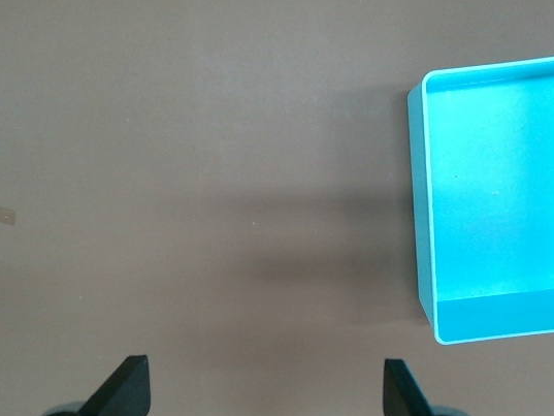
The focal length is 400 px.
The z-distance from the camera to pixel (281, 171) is 21.7 inches.
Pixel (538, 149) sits 20.6 inches from the camera.
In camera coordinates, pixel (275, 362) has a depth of 23.7 inches.
